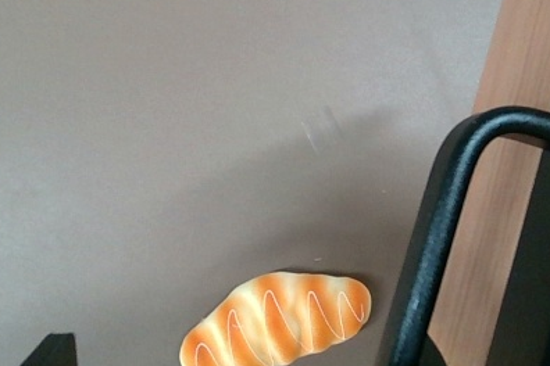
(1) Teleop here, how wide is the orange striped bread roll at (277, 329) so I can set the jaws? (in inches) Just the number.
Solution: 2.4
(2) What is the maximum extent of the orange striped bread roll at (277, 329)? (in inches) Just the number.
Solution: 5.4
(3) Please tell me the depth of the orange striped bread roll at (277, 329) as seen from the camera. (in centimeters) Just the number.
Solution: 35.8
